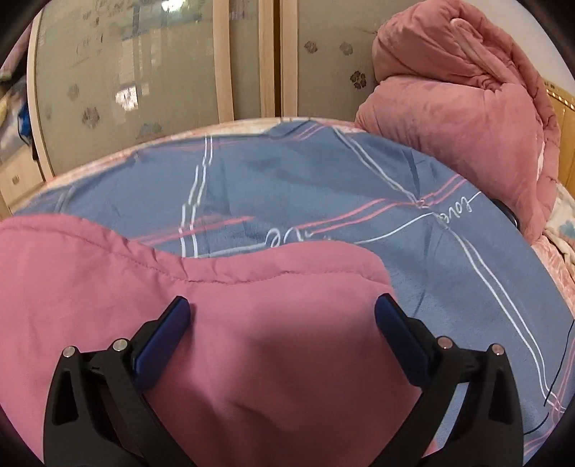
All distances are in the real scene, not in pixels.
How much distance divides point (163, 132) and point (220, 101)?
214 millimetres

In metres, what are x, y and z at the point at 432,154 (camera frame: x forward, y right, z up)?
(0.362, 0.306, 0.165)

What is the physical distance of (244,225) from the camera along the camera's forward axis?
0.768 feet

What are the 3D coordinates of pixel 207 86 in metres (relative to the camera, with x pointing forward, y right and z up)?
(0.557, -0.245, 0.470)

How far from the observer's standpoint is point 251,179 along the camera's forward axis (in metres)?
0.32

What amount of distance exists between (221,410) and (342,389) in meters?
0.06

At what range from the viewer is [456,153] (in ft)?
0.99

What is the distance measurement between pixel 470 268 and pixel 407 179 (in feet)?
0.65

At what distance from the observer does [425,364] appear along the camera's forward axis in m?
0.06

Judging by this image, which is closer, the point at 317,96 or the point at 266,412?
the point at 266,412

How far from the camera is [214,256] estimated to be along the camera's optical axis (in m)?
0.20

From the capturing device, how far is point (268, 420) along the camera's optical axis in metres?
0.08

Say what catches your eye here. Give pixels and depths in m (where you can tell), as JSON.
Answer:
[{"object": "blue bedspread", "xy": [306, 187], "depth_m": 0.302}, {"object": "blue plaid-covered bed", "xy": [323, 187], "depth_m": 0.302}, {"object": "rolled-up pink duvet", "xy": [467, 108]}, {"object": "padded pink quilted garment", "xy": [252, 341]}]

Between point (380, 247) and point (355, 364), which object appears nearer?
point (355, 364)

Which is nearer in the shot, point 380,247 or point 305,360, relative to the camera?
point 305,360

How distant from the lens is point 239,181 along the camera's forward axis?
315mm

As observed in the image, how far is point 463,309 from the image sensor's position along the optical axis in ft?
0.46

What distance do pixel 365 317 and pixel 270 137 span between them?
462 mm
